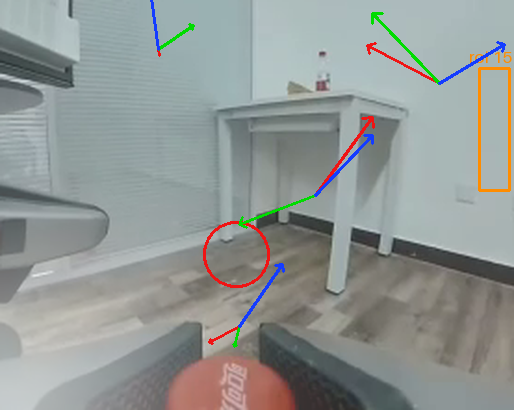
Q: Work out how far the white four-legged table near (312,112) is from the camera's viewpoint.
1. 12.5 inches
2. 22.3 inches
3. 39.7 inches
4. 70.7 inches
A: 3. 39.7 inches
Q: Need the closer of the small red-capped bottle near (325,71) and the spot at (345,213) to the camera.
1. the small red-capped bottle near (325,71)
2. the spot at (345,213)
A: 2. the spot at (345,213)
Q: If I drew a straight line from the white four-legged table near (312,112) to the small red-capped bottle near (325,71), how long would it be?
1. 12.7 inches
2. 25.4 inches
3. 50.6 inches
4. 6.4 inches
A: 1. 12.7 inches
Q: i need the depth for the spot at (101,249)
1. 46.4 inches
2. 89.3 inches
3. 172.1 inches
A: 1. 46.4 inches
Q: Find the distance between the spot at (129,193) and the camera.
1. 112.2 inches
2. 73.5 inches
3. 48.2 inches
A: 3. 48.2 inches
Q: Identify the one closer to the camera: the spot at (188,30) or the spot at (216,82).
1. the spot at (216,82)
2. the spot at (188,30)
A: 2. the spot at (188,30)
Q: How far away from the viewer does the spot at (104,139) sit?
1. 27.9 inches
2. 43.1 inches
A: 2. 43.1 inches
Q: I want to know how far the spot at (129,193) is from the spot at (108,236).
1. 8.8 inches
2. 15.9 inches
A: 1. 8.8 inches
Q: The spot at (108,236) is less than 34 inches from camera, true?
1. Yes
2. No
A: 2. No
